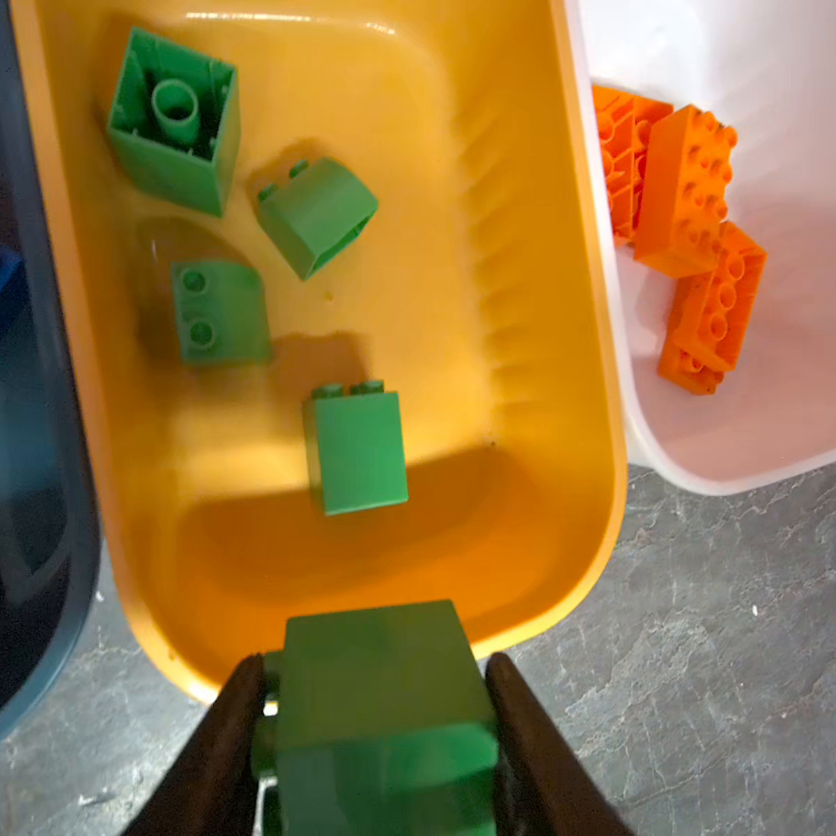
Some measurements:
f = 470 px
Which horizontal direction in the frame leads the green lego at pixel x=315, y=213 to the studded orange lego at pixel x=687, y=169?
right
Is the studded orange lego at pixel x=687, y=169 narrow enough for gripper fingers that max out at 7 cm? True or false?
True
